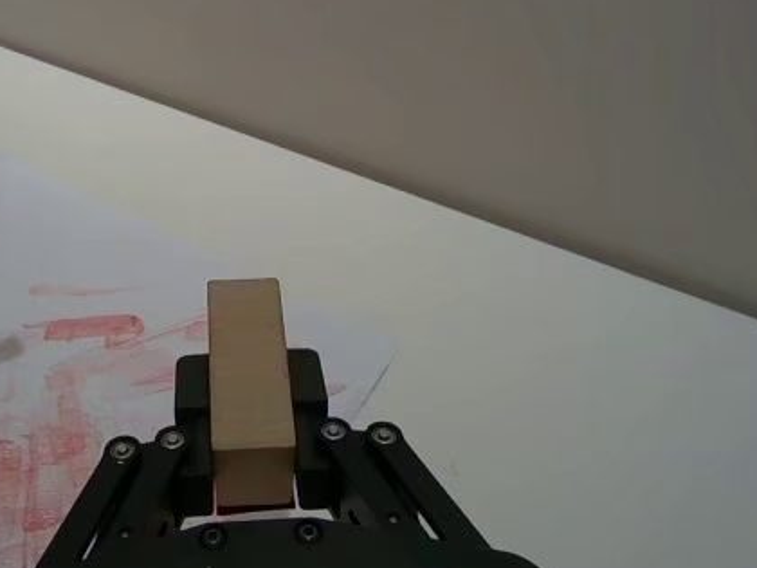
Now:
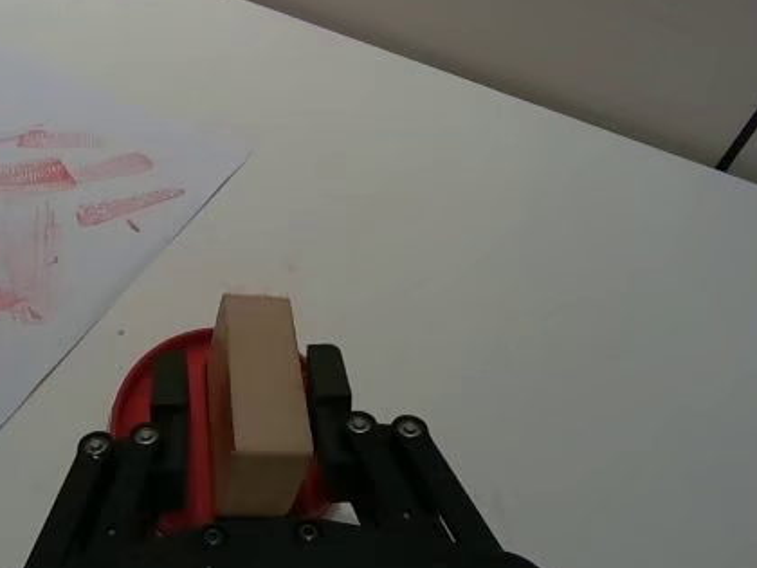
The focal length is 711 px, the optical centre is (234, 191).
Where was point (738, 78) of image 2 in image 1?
out of view
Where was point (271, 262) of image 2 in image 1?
[436, 463]
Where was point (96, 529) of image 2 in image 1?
on the gripper
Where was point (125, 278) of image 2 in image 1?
hidden
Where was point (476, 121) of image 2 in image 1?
[613, 309]
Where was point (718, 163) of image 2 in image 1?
out of view
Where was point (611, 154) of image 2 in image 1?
out of view
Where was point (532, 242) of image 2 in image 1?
[691, 443]
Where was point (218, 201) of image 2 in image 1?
[377, 396]
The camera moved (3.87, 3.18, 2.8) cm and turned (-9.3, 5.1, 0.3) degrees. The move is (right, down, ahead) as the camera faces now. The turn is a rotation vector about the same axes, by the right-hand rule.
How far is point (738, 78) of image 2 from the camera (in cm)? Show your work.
Same point in image 1: out of view, so can't triangulate
Depth by eye ≈ 32.3 cm
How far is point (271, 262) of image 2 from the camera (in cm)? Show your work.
Same point in image 1: (436, 463)
Lens distortion: small
With the camera's turn undone = (436, 463) rotated by (9.3, -5.1, -0.3) degrees = (362, 332)
Parallax in x = 362 - 271 = 91 px
Pixels from centre = 362 - 234 = 128 px
Depth = (focal length · move right - pixels from centre · move ahead) / parallax = (711 · 3.87 - 128 · 2.8) / 91 = (2751.57 - 358.4) / 91 = 2393.17 / 91 = 26.3 cm
